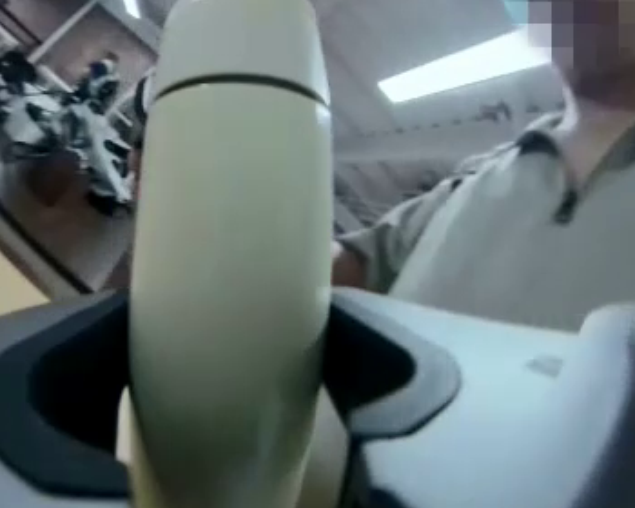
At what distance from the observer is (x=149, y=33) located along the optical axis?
2.83 m

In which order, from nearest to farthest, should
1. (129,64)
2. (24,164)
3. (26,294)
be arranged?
(26,294) → (24,164) → (129,64)

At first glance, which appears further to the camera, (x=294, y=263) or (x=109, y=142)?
(x=109, y=142)

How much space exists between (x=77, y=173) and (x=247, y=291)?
660 mm

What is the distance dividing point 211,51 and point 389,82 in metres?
1.98

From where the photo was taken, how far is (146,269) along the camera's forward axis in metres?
0.08

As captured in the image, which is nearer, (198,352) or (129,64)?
(198,352)

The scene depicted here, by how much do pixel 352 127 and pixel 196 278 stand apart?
390.2 centimetres

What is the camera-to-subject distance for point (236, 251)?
7.8 centimetres

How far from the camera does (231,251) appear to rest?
0.08 meters

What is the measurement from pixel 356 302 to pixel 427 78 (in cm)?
182.7

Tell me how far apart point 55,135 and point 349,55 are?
2.65 m

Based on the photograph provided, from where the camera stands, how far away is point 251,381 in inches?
3.51

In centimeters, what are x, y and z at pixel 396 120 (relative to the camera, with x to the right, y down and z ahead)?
(95.7, -140.4, 292.8)

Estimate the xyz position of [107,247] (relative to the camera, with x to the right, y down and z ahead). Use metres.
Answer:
(-0.528, 0.018, 0.584)

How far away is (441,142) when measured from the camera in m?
2.61

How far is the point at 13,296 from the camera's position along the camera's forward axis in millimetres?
237

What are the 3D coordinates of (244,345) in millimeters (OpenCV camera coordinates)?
(-21, 28, 84)

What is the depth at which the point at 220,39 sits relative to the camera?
0.218 feet

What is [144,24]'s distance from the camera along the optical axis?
2720mm

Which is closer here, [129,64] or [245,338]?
[245,338]

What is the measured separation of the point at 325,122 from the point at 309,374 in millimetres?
91

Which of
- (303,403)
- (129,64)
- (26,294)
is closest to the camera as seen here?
(303,403)
